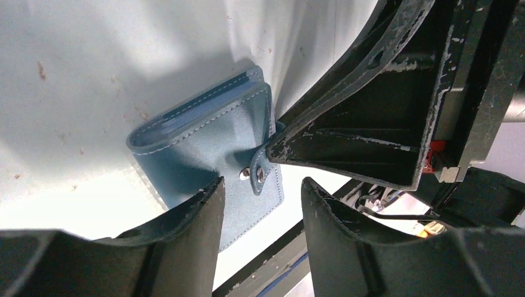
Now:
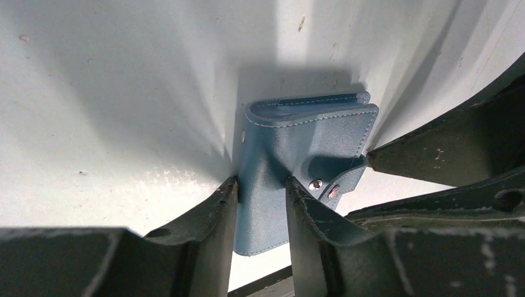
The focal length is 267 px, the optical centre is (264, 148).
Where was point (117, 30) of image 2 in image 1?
out of view
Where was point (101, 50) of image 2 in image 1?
out of view
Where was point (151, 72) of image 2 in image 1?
out of view
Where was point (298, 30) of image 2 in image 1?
[42, 78]
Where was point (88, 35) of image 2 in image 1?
out of view
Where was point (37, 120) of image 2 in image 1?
out of view
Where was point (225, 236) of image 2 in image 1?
on the gripper
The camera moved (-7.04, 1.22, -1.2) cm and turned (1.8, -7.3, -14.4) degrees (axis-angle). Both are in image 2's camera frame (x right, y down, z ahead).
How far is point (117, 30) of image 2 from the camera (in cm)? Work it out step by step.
Same point in image 1: out of view, so can't triangulate
Depth ≈ 8.6 cm
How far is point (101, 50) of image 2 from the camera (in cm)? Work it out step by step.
Same point in image 1: out of view, so can't triangulate
Depth ≈ 8.7 cm
